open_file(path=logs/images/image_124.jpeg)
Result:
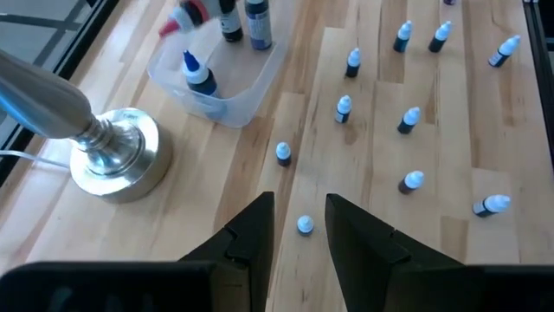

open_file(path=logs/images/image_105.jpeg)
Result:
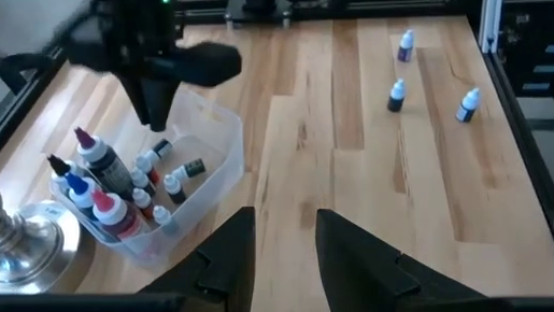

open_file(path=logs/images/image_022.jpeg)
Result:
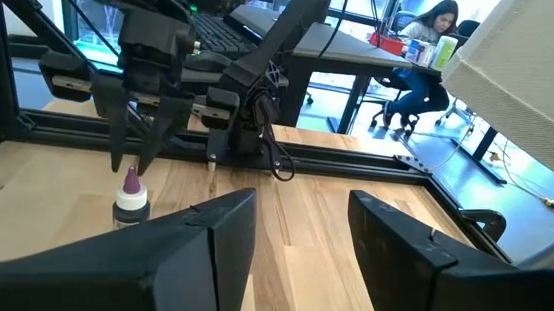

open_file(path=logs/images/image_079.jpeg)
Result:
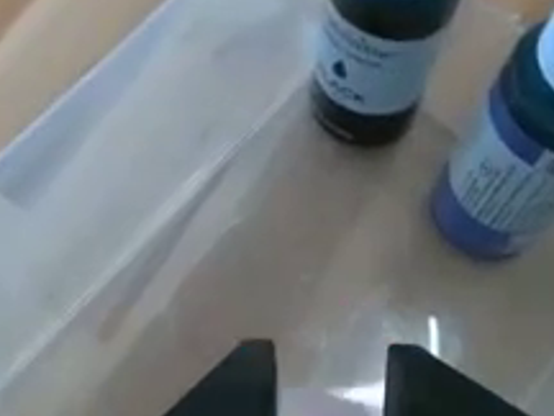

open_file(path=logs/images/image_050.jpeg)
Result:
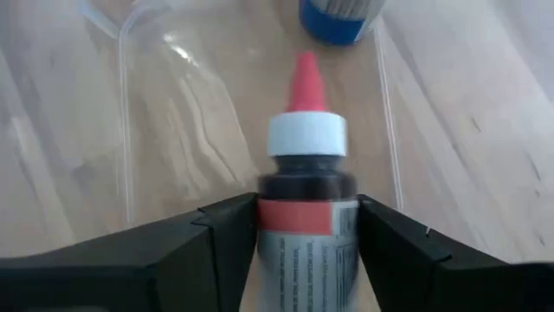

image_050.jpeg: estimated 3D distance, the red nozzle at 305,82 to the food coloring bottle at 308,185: 36 millimeters
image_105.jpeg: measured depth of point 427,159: 453 millimeters
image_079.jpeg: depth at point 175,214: 267 millimeters
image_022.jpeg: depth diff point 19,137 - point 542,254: 248 millimeters
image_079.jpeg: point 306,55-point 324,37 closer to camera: Point 324,37
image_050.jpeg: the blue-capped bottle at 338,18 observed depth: 110 millimeters
